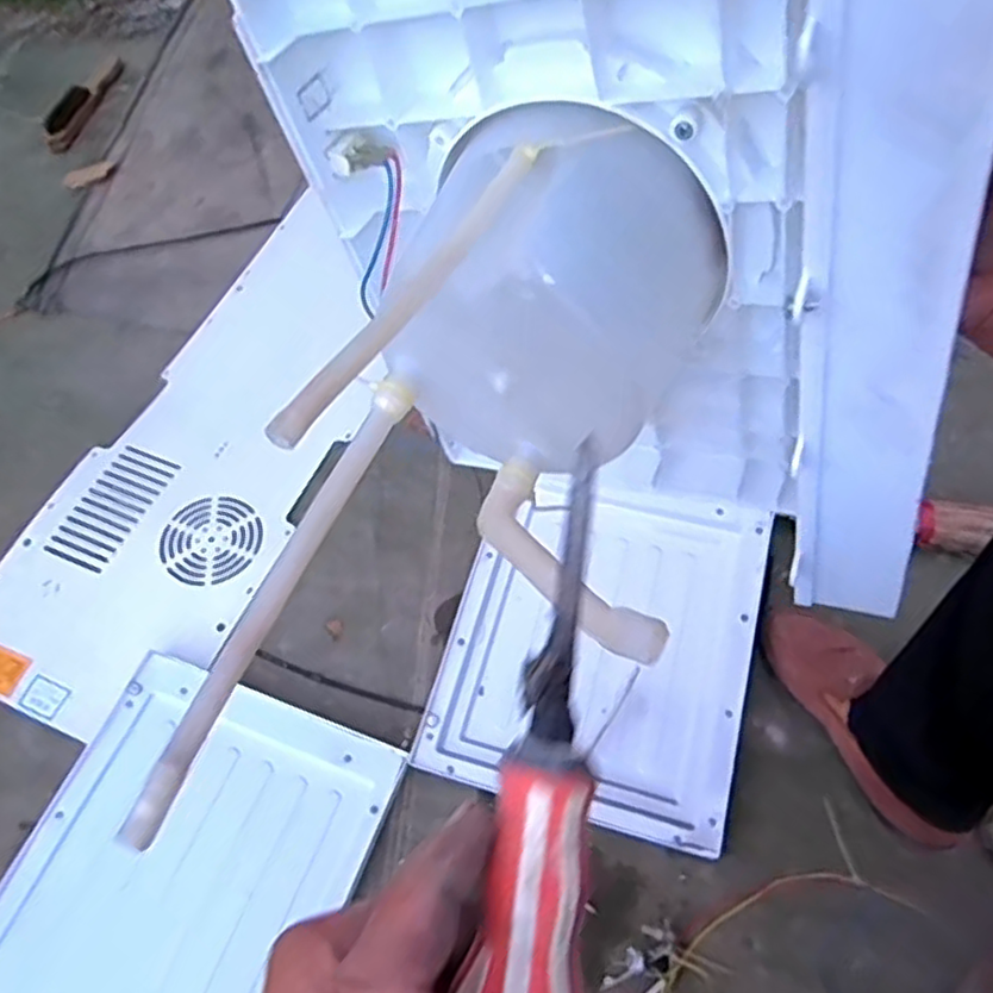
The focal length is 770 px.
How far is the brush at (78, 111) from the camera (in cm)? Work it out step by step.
Edge pixels: (116, 56), (51, 151)
Real size across the view ≈ 19.0 cm
Size in the image = √((116 - 51)² + (151 - 56)²) = 115 px
Depth = focal length · real size / size in the image = 770 · 19.0 / 115 = 127.2 cm
